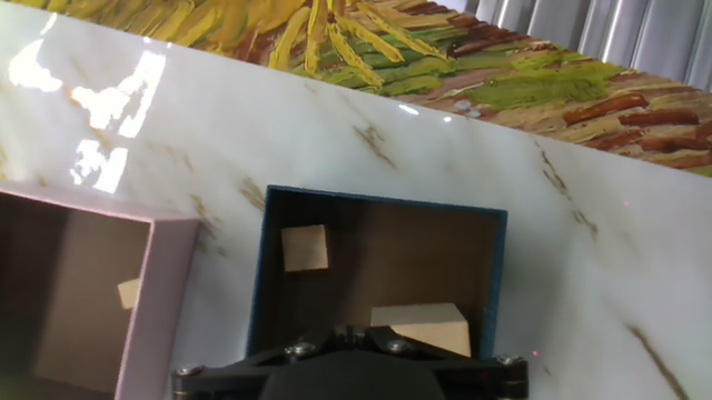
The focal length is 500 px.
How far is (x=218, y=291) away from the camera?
37.9cm

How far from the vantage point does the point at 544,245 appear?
1.197 feet

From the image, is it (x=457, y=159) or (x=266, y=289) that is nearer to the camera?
(x=266, y=289)

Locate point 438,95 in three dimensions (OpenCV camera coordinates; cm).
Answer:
(5.9, -7.5, 37.2)

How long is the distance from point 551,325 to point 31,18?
0.457 metres

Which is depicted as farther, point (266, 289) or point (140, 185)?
point (140, 185)

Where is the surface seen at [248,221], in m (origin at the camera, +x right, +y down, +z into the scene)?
(-0.083, 0.020, 0.379)

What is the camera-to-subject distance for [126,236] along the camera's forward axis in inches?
15.04

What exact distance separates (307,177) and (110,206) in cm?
13.5

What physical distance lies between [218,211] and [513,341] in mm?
238

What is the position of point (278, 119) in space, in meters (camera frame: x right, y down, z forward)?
(-0.061, -0.058, 0.379)

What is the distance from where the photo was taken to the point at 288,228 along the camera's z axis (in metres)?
0.346

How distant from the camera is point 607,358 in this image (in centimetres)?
36.0

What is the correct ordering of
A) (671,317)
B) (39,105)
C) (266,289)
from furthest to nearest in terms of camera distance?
(39,105) → (671,317) → (266,289)

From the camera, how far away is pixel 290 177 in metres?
0.378

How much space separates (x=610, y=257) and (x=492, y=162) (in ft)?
0.352

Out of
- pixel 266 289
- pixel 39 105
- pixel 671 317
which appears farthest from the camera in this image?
pixel 39 105

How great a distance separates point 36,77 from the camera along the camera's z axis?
39.0cm

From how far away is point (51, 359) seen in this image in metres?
0.383

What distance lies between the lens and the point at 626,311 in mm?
360

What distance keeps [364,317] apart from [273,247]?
9.0 centimetres

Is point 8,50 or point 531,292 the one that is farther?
point 8,50

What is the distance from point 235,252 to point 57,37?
0.713ft
